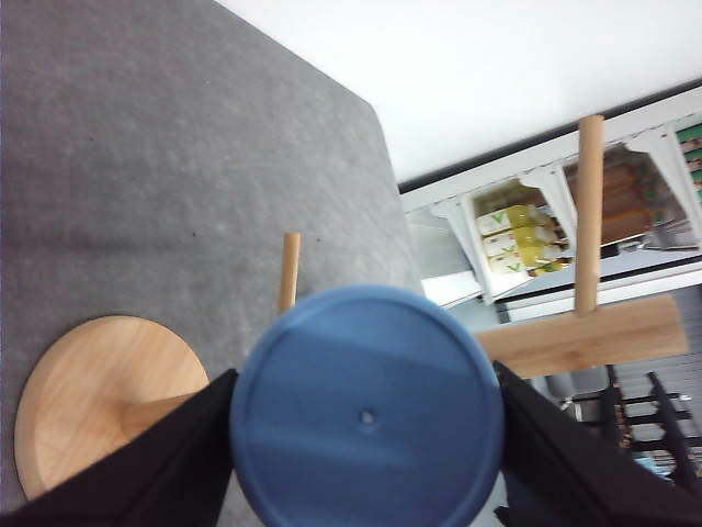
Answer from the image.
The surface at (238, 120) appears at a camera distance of 57.9 cm.
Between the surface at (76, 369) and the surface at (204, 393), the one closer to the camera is the surface at (204, 393).
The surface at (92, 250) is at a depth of 37.0 cm.
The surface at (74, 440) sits 31.1 cm from the camera.
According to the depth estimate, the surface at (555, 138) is 149.5 cm from the camera.
